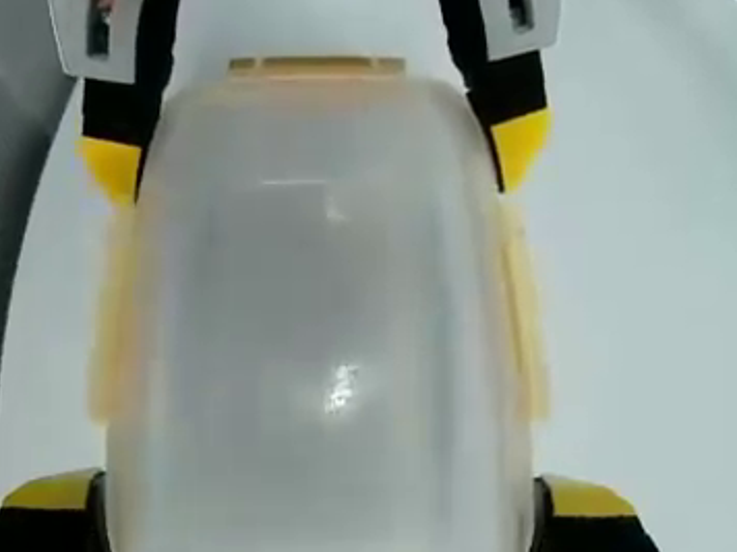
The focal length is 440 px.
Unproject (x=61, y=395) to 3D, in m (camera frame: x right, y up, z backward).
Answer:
(-0.135, -0.054, -0.155)

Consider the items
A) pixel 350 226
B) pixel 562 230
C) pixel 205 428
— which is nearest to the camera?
pixel 205 428

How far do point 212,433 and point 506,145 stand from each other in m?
0.120

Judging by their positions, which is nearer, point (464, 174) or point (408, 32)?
point (464, 174)

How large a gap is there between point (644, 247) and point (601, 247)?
34mm

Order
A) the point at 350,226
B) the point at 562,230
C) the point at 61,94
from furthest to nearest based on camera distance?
the point at 61,94 → the point at 562,230 → the point at 350,226

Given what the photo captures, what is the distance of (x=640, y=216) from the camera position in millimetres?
222

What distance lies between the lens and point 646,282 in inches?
8.13

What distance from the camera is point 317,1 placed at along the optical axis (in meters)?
0.264

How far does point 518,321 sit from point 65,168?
9.33 inches

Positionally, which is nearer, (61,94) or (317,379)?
(317,379)

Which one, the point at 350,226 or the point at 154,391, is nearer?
the point at 154,391

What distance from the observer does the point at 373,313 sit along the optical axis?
12.0 centimetres

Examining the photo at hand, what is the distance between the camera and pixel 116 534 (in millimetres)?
88

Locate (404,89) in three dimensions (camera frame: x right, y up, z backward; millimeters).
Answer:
(13, 62, -138)

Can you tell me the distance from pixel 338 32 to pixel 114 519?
10.99 inches

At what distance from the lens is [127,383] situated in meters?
0.106

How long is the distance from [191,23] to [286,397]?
26.6cm

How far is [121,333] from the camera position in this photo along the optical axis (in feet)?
0.363

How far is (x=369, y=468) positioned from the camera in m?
0.105

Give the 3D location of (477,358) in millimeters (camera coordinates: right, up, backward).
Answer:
(30, -23, -118)

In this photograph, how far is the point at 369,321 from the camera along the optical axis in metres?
0.119
